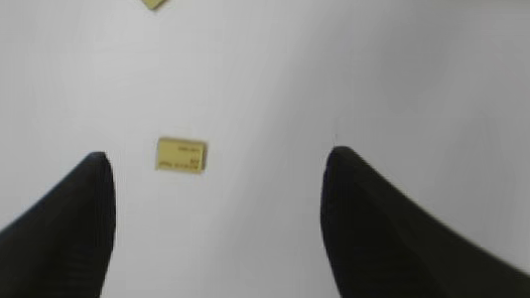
Left of the end effector or right of it, where's the eraser?
a) left
b) right
a
Tool tip moves 43 centimeters along its heading. Still short of the eraser afterwards?
a) No
b) Yes
a
